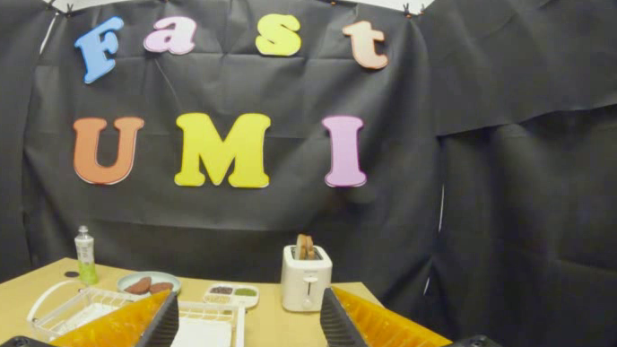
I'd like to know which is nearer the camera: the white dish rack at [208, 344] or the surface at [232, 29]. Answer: the white dish rack at [208, 344]
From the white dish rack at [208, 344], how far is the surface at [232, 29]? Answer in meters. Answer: 1.27 meters
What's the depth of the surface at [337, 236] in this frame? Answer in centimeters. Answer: 106 centimeters
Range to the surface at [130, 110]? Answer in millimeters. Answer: 943 millimeters
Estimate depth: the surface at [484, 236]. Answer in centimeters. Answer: 83 centimeters
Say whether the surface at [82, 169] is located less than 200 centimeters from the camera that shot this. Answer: yes
